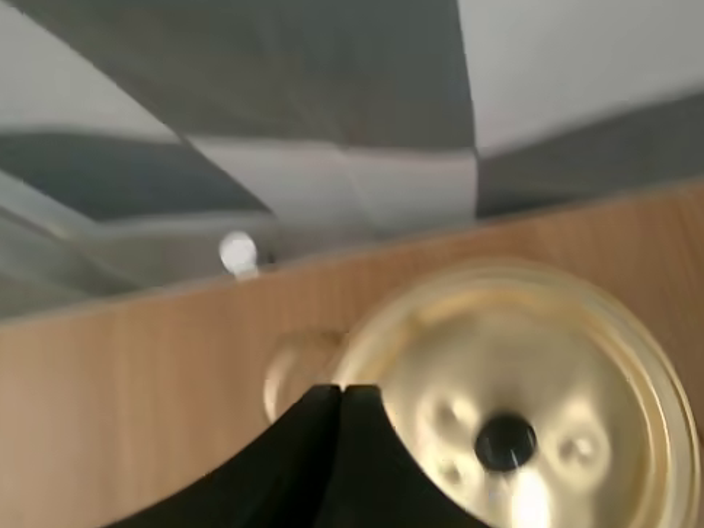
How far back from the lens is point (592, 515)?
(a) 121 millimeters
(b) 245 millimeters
(b)
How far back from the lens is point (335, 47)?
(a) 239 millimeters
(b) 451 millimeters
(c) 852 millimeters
(a)
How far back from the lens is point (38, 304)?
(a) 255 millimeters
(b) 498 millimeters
(b)
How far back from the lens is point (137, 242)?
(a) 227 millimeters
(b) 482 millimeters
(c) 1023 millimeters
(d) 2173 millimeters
(b)
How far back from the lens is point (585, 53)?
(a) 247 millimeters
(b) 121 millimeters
(a)
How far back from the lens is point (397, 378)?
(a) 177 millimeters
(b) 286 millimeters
(b)
